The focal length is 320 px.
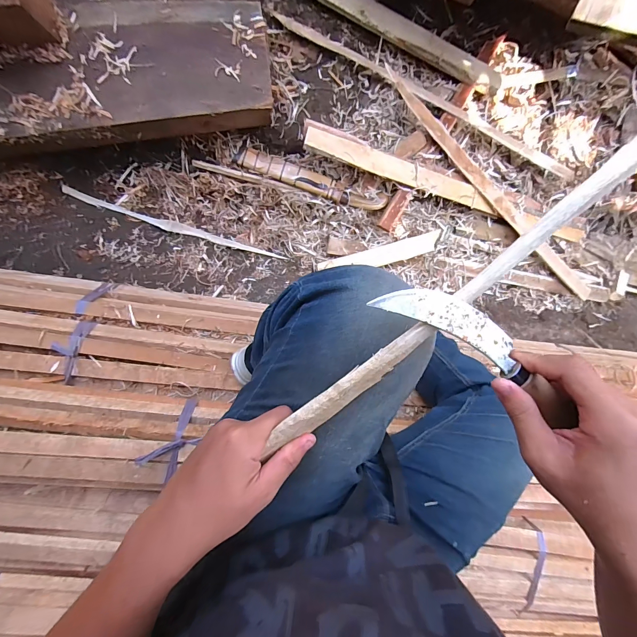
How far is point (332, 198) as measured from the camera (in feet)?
3.166

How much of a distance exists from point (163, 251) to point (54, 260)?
270 millimetres

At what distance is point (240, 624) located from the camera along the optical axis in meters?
0.208

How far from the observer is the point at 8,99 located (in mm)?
739

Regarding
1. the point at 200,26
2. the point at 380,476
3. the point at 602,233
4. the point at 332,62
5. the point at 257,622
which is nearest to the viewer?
the point at 257,622

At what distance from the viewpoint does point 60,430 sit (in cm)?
51.6

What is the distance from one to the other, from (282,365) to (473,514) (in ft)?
1.248

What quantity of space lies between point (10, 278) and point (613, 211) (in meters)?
1.706

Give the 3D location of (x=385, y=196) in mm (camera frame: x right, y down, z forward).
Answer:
(200, -365, 972)

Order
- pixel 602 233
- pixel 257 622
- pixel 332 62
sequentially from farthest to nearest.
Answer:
pixel 602 233
pixel 332 62
pixel 257 622

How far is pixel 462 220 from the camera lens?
3.349 feet

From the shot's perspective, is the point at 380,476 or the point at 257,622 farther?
the point at 380,476

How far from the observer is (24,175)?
2.946 ft

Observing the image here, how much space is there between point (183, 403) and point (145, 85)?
0.758 m

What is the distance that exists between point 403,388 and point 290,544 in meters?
0.186

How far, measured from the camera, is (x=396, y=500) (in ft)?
1.410

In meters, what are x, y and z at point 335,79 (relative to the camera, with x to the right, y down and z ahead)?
(0.048, -0.681, 0.925)

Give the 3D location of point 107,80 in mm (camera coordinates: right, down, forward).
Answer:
(-495, -559, 762)

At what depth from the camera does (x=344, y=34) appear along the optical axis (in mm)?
904

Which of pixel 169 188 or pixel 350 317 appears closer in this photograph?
pixel 350 317

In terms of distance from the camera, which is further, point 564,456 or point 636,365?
point 636,365

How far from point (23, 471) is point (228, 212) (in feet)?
2.566

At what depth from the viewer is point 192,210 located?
997 mm
